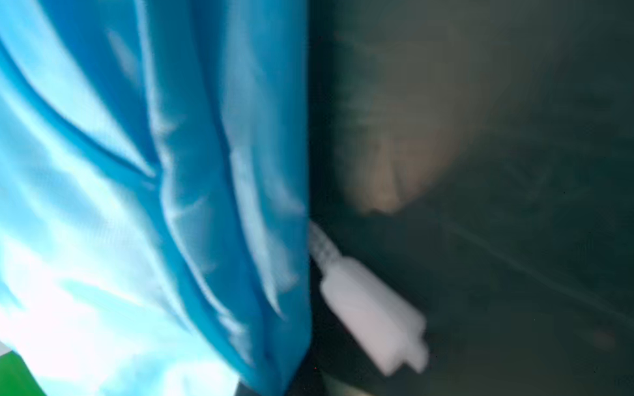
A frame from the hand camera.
Depth-wise, of the surface at x=528, y=12 and the surface at x=277, y=393, the nearer is the surface at x=528, y=12.
The distance between the lens and the surface at x=505, y=5 is 4.9 cm.
Of the surface at x=287, y=350 and the surface at x=572, y=124, the camera is closer to the surface at x=572, y=124.
The surface at x=440, y=68 and the surface at x=505, y=5 sit about 0.9 cm from each other.
The surface at x=440, y=68 lies at roughly 5.5 cm from the camera.
